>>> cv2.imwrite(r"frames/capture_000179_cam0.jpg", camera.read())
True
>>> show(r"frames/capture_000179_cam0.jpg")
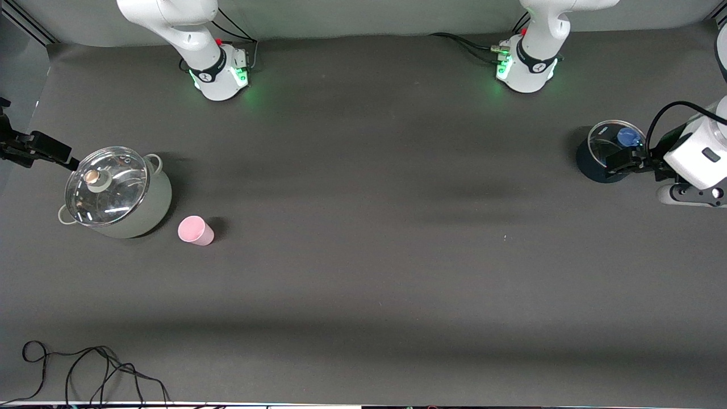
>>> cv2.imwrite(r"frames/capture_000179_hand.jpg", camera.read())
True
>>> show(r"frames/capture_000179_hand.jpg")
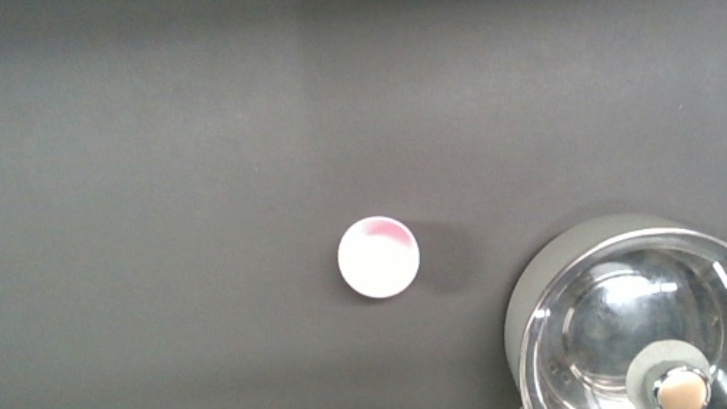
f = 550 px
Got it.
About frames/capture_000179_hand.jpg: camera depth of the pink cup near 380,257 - 0.585 m
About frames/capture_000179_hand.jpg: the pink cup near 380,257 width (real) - 0.085 m
